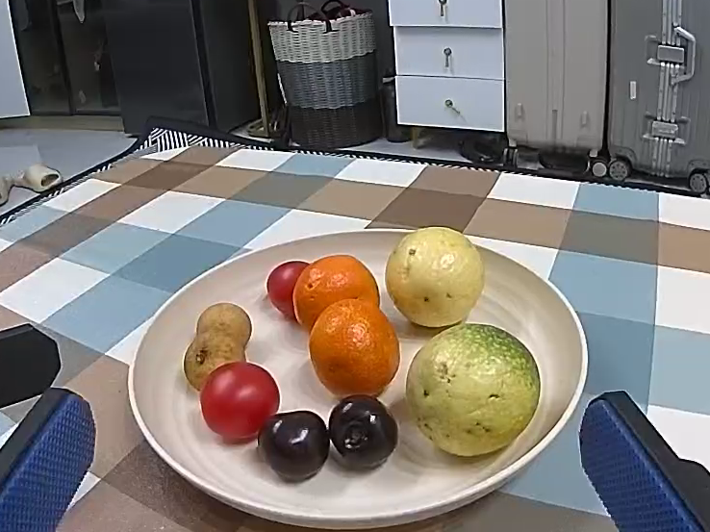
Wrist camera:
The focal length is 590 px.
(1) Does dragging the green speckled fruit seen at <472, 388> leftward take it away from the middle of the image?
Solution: no
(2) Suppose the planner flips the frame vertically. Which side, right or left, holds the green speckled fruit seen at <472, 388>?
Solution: right
